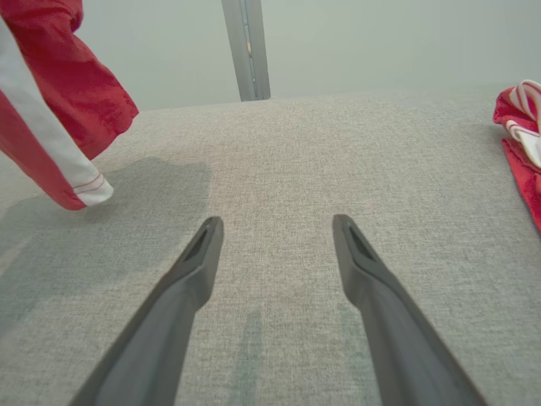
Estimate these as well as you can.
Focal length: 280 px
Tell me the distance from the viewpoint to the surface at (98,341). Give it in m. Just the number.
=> 0.142
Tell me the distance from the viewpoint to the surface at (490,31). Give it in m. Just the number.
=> 0.566
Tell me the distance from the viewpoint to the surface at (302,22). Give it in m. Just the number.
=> 0.568
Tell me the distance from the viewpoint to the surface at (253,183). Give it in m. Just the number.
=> 0.217
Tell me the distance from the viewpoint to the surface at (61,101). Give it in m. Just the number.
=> 0.156
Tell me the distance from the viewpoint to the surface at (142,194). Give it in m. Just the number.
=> 0.222
